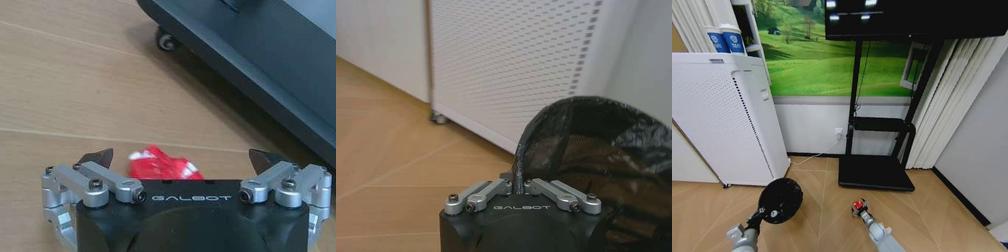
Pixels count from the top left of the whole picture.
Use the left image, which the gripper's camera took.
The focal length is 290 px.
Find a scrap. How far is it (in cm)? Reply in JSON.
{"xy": [160, 164], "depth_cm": 23.8}
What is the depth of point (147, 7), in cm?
35.0
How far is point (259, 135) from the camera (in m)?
0.394
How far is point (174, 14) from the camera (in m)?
0.337
